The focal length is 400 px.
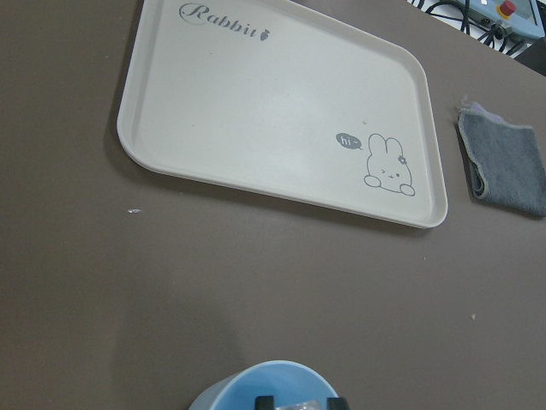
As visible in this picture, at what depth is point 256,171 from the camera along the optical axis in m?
0.328

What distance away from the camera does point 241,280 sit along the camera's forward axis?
289 millimetres

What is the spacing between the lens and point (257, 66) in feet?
1.220

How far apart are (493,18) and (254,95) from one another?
26.27 inches

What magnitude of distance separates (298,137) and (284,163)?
0.033 meters

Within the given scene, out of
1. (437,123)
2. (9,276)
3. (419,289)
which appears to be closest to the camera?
(9,276)

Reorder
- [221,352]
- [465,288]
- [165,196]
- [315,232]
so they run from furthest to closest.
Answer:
[465,288] > [315,232] > [165,196] > [221,352]

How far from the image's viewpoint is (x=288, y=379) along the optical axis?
8.19 inches

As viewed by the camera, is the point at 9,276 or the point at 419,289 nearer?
the point at 9,276

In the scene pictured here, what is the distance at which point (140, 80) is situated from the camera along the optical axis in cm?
31.2

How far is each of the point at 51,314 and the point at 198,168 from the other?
13.8 centimetres

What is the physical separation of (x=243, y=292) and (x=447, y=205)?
0.750 feet

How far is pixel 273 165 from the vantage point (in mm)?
337

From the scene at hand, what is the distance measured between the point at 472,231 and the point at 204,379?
1.001 feet

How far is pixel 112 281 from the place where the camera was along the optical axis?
25.4 centimetres

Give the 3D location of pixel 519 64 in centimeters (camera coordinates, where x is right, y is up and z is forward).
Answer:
(36.2, 20.6, 58.5)

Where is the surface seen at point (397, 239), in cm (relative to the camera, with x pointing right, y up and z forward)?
(11.3, -3.2, 36.3)

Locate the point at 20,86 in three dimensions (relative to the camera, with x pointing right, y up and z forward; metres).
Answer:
(-0.175, 0.082, 0.276)

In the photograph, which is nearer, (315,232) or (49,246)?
(49,246)

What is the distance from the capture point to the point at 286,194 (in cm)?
32.1

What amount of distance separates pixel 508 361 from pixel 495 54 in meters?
0.425

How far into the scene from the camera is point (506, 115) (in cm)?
51.8

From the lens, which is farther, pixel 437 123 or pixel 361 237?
pixel 437 123
